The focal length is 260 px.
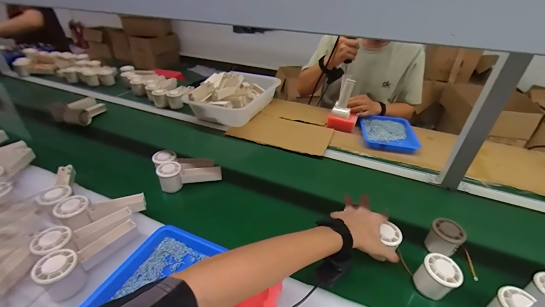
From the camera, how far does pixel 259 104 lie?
915mm

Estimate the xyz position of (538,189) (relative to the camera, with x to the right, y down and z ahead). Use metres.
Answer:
(0.684, 0.093, 0.657)

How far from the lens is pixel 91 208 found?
19.55 inches

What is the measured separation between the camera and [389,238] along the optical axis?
0.476 m

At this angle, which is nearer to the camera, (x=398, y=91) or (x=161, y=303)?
(x=161, y=303)

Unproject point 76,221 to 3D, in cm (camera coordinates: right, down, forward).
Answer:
(-36.5, 12.6, 47.5)

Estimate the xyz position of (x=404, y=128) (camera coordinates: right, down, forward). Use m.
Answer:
(0.467, -0.089, 0.905)

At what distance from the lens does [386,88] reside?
1021 millimetres

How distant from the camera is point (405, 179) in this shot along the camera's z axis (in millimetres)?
702

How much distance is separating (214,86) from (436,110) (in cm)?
220.2

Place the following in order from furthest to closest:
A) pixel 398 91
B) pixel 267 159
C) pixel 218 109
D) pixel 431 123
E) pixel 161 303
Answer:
1. pixel 431 123
2. pixel 398 91
3. pixel 218 109
4. pixel 267 159
5. pixel 161 303

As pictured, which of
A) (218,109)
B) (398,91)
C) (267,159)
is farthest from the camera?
(398,91)

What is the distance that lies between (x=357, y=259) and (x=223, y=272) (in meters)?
0.288

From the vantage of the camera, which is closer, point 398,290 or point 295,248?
point 295,248

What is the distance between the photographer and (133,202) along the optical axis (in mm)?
529

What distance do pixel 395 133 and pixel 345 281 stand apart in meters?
0.587

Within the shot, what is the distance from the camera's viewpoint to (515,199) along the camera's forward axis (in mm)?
624

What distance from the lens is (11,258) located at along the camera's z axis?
41.2 cm

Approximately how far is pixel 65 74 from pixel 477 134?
1.596m

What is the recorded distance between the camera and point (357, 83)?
3.380ft

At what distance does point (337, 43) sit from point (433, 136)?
1.585 feet

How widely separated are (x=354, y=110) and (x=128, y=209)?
74.6cm

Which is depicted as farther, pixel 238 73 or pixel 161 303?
pixel 238 73
